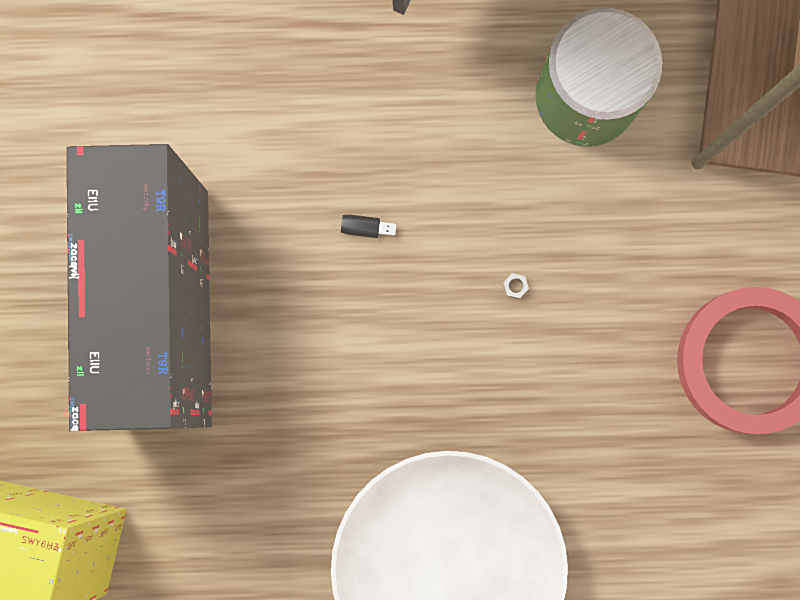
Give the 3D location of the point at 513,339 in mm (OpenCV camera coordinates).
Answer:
(81, 28, 1109)

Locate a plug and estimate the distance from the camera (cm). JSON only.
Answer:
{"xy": [366, 226], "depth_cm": 110.4}

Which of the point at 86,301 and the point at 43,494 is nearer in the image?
the point at 86,301

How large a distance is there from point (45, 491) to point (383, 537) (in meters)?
0.239

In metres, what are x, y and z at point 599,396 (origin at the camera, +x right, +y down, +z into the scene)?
(0.142, 0.068, 1.106)

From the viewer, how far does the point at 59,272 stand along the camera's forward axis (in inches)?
43.79

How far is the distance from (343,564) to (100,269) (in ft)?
0.932

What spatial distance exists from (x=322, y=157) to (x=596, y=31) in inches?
8.79

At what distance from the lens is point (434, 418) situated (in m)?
1.104

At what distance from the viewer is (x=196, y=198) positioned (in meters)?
1.050

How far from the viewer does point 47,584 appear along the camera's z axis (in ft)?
2.955

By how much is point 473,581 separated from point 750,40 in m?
0.432

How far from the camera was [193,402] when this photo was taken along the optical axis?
1.008m

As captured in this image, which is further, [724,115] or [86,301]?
[724,115]

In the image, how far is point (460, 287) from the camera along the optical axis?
3.646 feet

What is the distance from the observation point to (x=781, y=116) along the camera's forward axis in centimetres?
111.0

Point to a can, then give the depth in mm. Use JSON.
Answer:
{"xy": [598, 76], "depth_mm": 1012}

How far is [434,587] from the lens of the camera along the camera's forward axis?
1091mm
